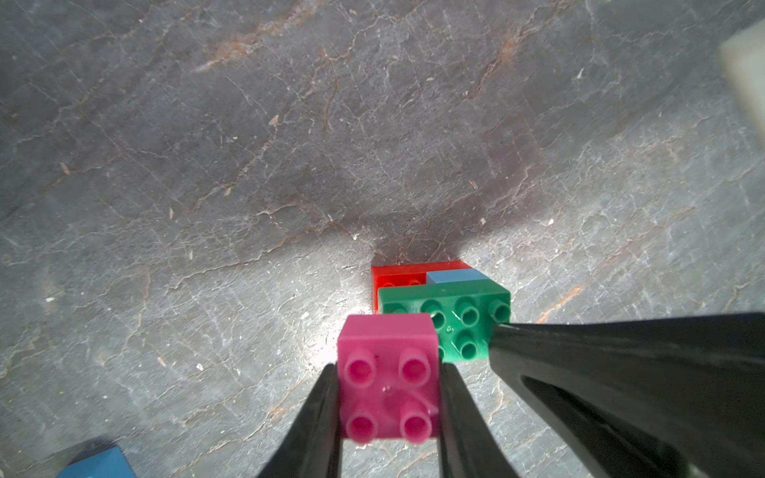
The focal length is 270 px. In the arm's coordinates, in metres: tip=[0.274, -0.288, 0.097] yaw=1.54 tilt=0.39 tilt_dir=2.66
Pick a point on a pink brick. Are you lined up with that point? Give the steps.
Pink brick: pixel (387, 352)
Spot straight below the gripper: (386, 383)
Error right in the picture ~ -0.002 m
Error up in the picture ~ 0.018 m
Picture right, in the arm's axes = (cos(yaw), sin(yaw)) = (cos(1.54), sin(1.54)) = (0.031, 1.000)
Picture up, in the arm's axes = (-sin(yaw), cos(yaw)) = (-1.000, 0.031)
Move = error right * picture right + error up * picture up = -0.002 * (0.031, 1.000) + 0.018 * (-1.000, 0.031) = (-0.018, -0.001) m
Goal = tip + move = (0.274, -0.288) + (-0.018, -0.001) = (0.256, -0.289) m
Length of the move = sqrt((-0.018)**2 + (-0.001)**2) = 0.018 m
Lined up (within 0.02 m)? 0.018 < 0.02, so yes
